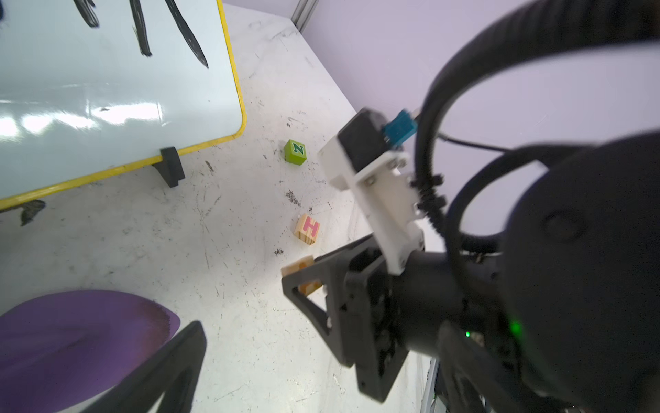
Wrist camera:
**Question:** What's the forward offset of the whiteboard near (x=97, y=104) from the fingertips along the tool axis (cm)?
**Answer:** 13.8 cm

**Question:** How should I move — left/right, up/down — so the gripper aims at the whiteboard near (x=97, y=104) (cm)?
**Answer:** Left 18.3 cm, then up 7.1 cm

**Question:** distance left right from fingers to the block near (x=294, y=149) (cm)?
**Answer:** Left 4.8 cm

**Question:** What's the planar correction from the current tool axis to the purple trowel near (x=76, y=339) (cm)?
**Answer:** Left 16.2 cm, then down 5.4 cm

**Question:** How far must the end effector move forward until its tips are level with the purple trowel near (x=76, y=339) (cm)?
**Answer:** 3.5 cm

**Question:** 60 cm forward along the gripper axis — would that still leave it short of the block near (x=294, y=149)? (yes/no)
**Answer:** No

